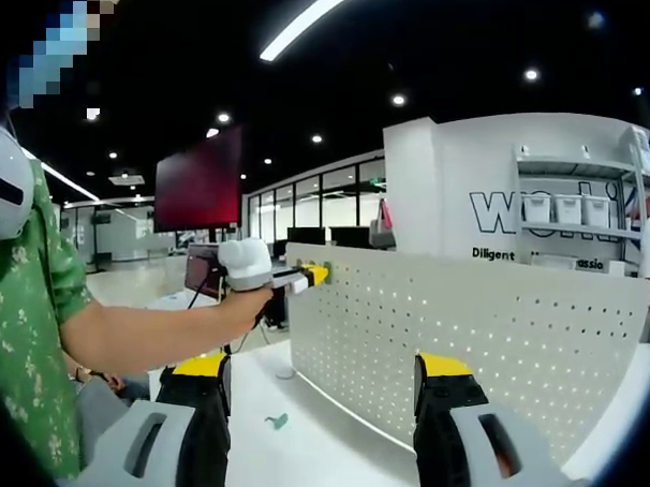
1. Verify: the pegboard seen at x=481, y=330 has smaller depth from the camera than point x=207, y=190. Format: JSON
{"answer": true}
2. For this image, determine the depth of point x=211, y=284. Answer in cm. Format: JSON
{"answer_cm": 81.9}
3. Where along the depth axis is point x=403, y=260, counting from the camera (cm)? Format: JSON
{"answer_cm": 30.8}
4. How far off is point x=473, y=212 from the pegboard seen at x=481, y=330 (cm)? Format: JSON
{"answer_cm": 251.5}
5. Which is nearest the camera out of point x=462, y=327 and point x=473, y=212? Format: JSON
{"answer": "point x=462, y=327"}
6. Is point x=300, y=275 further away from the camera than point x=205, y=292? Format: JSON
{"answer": false}
